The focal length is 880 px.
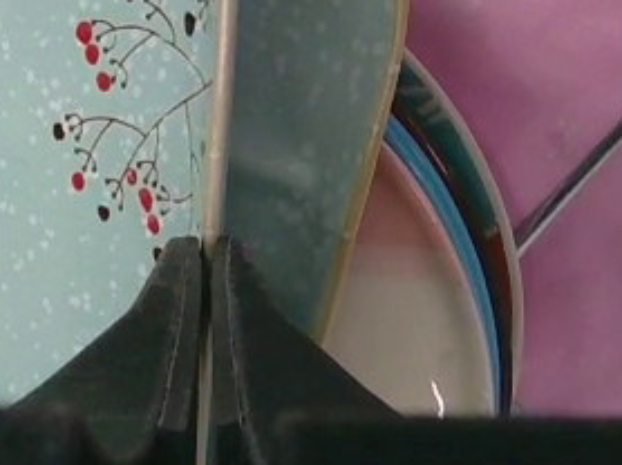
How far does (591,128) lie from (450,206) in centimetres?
5.8

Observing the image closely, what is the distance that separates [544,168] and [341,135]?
0.084 meters

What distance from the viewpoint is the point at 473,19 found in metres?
0.249

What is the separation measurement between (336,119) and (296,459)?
6.59 inches

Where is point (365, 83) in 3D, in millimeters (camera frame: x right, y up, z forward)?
(12, 33, 195)

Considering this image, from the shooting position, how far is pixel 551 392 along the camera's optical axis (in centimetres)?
26.7

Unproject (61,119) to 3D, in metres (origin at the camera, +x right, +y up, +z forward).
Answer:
(-0.056, 0.025, 0.192)

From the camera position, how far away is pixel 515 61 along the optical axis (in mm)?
251

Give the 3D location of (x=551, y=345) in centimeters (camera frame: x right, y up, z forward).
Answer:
(6.8, -3.2, 26.5)

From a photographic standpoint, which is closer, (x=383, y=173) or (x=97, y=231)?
(x=97, y=231)

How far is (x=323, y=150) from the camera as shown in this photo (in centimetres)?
20.2

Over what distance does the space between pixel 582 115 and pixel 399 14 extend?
8.7cm

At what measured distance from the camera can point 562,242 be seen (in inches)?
10.32

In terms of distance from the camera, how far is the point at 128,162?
0.184m

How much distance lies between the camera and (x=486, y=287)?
226mm

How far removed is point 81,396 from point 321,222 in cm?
13.0

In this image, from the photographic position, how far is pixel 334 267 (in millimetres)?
210

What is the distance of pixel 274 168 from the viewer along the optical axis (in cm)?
20.4

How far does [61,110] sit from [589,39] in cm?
14.6
